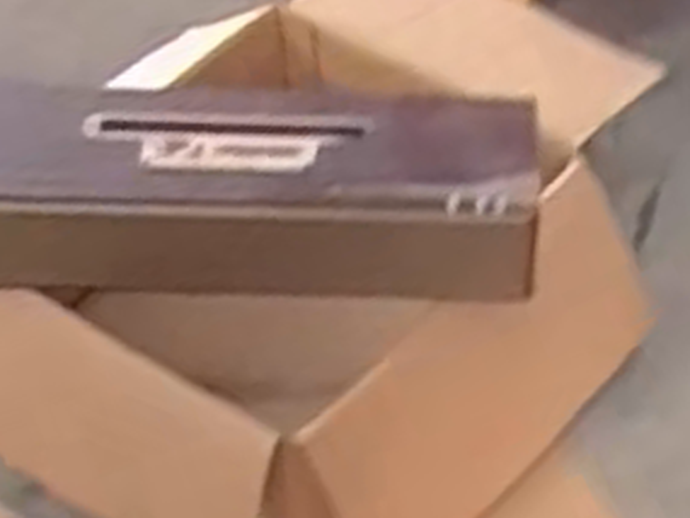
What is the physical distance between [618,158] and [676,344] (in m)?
0.191

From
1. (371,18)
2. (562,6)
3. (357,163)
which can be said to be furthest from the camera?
(562,6)

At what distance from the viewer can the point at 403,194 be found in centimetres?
91.6

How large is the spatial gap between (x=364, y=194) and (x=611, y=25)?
1.533ft

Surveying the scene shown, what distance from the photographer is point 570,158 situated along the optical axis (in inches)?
41.43

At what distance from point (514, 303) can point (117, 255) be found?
10.03 inches

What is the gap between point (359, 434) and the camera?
38.16 inches

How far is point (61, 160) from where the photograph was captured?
0.976 meters

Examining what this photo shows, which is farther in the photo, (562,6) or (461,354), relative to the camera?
(562,6)

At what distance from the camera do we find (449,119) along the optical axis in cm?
95.9

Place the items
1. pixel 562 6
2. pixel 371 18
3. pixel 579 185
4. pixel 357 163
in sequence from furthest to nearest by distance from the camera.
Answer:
pixel 562 6 → pixel 371 18 → pixel 579 185 → pixel 357 163

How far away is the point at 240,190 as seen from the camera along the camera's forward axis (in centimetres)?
92.9

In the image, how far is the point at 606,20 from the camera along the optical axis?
1.300 m

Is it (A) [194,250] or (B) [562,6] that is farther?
(B) [562,6]

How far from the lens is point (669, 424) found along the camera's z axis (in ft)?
3.471

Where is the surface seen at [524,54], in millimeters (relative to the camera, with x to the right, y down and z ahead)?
(133, -151, 1111)

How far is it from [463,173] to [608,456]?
9.24 inches

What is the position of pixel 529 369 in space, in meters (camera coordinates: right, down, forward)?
(0.119, 0.071, 0.969)

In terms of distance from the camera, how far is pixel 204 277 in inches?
38.56

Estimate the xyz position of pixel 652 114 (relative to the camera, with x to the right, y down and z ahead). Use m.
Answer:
(0.259, -0.122, 1.255)

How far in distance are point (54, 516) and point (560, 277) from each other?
38.3 centimetres

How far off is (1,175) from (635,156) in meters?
0.523

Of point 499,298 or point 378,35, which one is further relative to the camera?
point 378,35
